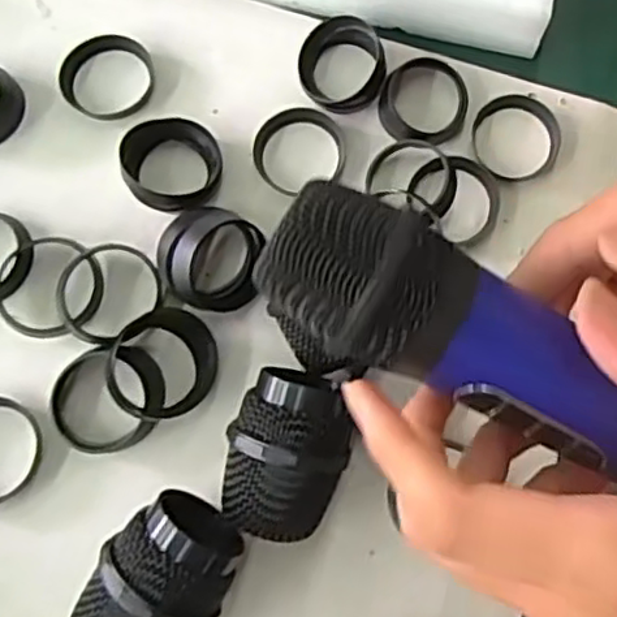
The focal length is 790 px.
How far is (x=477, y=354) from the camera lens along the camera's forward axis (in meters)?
0.234

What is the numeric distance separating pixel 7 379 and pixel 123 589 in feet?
0.380

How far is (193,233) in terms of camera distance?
0.357 metres

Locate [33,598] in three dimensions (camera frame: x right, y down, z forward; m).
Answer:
(-0.106, 0.109, 0.365)

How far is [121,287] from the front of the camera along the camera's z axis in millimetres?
379

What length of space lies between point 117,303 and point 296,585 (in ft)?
0.466

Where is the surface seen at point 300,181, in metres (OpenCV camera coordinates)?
(-0.003, -0.063, 0.383)

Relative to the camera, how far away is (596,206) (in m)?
0.251

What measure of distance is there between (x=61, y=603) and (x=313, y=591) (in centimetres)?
9.9

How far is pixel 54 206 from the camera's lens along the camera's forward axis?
1.279ft

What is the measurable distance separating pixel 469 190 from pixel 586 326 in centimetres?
17.7

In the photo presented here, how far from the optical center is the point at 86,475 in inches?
14.57

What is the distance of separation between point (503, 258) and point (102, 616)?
0.697 ft

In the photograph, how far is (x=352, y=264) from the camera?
226 millimetres

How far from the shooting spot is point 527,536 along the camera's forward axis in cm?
19.8

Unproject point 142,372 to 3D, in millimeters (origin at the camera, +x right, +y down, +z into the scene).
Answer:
(-70, 24, 373)

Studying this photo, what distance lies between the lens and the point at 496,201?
1.221 ft

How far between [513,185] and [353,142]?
0.270 feet
